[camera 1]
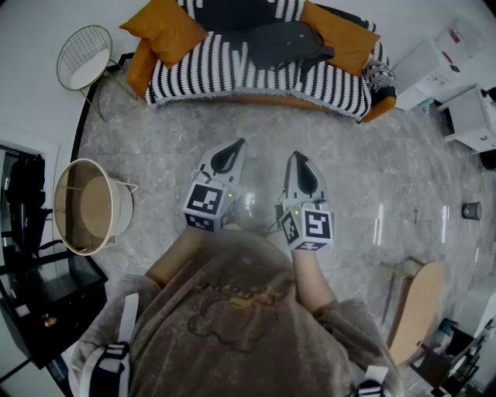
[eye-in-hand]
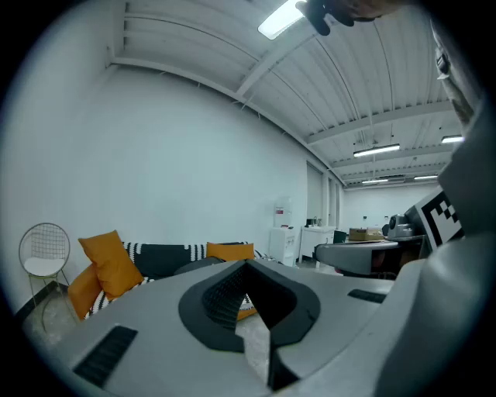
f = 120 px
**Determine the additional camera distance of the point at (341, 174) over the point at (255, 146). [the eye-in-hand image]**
about 2.64 metres

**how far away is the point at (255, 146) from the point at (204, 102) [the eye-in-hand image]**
about 0.98 metres

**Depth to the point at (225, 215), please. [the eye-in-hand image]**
about 1.41 metres

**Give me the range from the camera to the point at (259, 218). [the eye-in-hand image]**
about 1.73 metres

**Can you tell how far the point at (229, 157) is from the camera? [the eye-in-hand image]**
about 1.48 metres

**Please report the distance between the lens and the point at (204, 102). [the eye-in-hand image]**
about 1.27 metres

